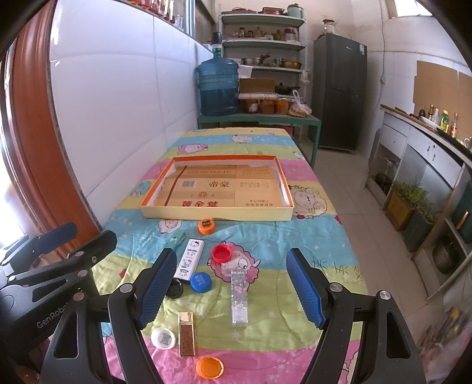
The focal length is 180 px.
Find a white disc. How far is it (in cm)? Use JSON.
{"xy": [163, 337], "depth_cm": 17.3}
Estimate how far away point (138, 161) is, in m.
0.483
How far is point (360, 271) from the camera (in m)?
0.231
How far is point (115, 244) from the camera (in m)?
0.134
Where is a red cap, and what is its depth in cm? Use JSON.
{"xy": [222, 253], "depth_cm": 28.5}
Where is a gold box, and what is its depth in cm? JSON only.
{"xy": [186, 334], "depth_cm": 16.9}
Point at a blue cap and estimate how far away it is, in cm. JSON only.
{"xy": [201, 282], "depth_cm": 23.1}
